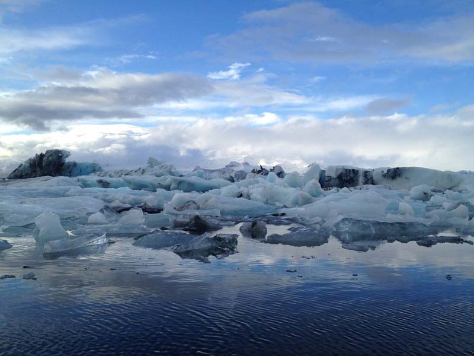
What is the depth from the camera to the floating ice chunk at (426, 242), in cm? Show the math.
Edge pixels: (416, 242), (436, 241)
Real span parallel to the image plane: about 28.9 cm
Apparent span = sqrt((436 - 416)^2 + (242 - 241)^2) = 20 px
Focal length: about 390 px
Depth = focal length * real span / apparent span = 390 * 28.9 / 20 = 563.5 cm
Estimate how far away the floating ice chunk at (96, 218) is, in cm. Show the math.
Edge pixels: (87, 220), (107, 220)
Real span parallel to the image plane: about 36.9 cm
Apparent span = 107 - 87 = 20 px
Depth = focal length * real span / apparent span = 390 * 36.9 / 20 = 719.5 cm
